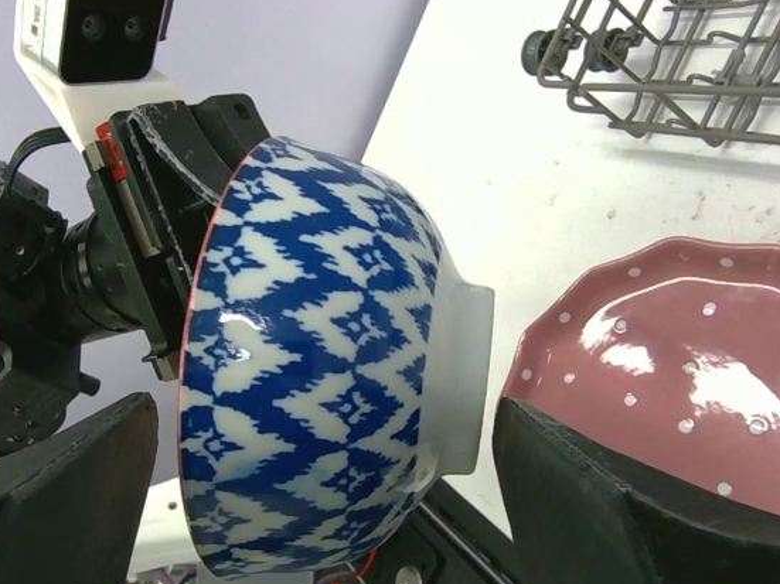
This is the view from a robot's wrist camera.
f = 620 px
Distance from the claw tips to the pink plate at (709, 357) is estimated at 256 mm.
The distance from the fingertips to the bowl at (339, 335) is 36 mm.
